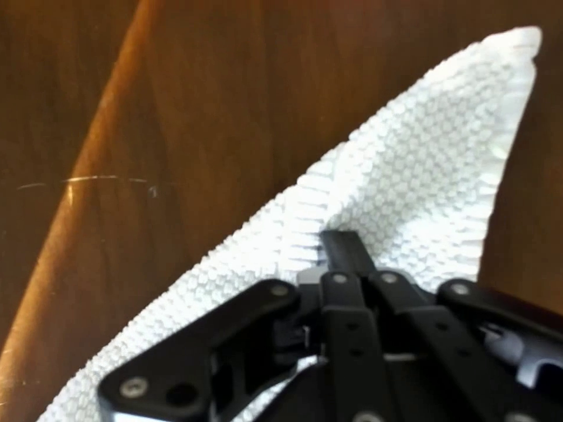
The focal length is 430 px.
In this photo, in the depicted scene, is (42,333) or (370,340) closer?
(370,340)

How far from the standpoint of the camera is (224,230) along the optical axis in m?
0.18

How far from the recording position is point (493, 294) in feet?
0.40

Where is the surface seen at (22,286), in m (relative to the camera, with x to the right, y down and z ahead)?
(-0.118, 0.035, 0.191)

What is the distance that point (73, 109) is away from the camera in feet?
0.62

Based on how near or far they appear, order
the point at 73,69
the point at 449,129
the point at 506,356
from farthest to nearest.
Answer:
the point at 73,69 → the point at 449,129 → the point at 506,356

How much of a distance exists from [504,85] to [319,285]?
0.331ft

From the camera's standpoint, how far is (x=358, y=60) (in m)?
0.18

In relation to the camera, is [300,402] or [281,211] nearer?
[300,402]

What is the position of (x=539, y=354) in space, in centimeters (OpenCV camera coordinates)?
(6.1, 3.4, 10.5)

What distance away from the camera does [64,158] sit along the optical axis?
188 mm

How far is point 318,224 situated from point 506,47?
0.09m

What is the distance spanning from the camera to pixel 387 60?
0.575 feet

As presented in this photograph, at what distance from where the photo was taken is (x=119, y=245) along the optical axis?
7.36 inches

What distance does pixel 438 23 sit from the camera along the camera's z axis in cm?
17.3

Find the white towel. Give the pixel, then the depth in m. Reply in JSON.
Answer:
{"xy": [424, 158], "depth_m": 0.164}

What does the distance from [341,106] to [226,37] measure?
0.06 m

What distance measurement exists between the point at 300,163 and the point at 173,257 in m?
0.07
